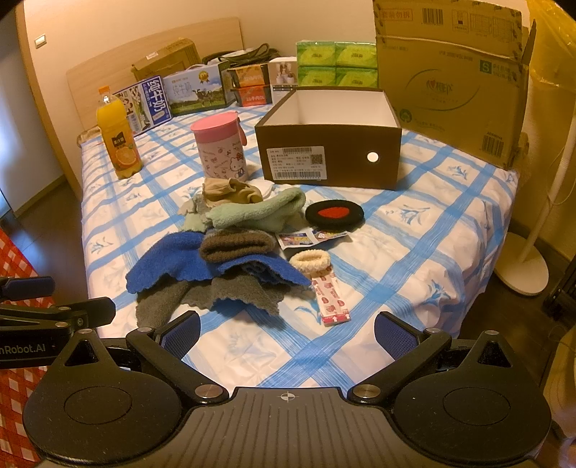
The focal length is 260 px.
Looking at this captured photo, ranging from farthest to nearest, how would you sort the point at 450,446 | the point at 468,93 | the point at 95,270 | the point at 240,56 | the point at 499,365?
the point at 240,56 > the point at 468,93 > the point at 95,270 > the point at 499,365 > the point at 450,446

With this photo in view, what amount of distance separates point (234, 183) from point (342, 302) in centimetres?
21.6

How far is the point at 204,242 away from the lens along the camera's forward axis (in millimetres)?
316

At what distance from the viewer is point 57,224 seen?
1.661 meters

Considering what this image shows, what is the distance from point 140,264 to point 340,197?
0.328 metres

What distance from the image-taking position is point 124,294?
1.122 ft

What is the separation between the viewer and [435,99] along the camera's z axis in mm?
525

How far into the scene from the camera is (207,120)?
0.447 metres

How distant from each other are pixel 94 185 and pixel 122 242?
402mm

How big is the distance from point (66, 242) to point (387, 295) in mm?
2092

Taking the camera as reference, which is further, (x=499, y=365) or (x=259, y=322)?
(x=259, y=322)

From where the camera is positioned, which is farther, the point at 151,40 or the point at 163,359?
the point at 151,40

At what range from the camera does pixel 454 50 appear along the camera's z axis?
393mm

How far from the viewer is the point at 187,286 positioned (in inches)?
13.13

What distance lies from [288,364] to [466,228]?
33.3 cm

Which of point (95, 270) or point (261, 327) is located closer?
point (261, 327)

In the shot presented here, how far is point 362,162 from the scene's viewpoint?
42.6 cm

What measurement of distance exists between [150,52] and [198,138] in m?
1.606

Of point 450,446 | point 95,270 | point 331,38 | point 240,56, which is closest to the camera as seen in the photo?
point 450,446

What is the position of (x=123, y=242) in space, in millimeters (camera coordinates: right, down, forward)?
(-302, -13, 432)

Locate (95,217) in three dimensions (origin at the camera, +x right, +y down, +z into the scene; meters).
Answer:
(-0.443, -0.072, 0.506)

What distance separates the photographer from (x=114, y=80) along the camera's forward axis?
4.024 feet

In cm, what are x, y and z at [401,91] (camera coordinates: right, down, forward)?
(30.7, -42.5, 59.1)
